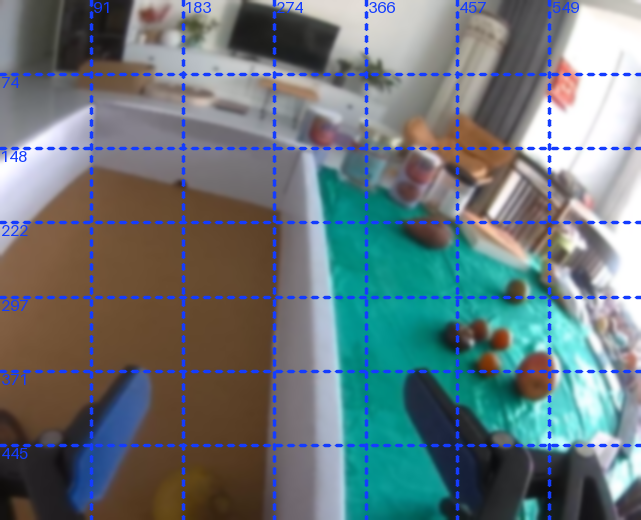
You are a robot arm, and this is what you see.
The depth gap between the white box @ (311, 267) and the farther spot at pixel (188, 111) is 182.2 cm.
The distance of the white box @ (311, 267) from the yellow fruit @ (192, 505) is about 17.2 cm.
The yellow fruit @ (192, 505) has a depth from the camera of 13.2 cm.
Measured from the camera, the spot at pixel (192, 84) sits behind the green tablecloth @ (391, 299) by 196.2 cm.
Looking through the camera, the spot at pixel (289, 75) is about 244.2 cm away.
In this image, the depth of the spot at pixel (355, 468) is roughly 22.4 cm.
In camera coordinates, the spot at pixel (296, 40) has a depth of 237.7 cm.
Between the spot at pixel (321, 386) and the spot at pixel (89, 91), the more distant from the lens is the spot at pixel (89, 91).
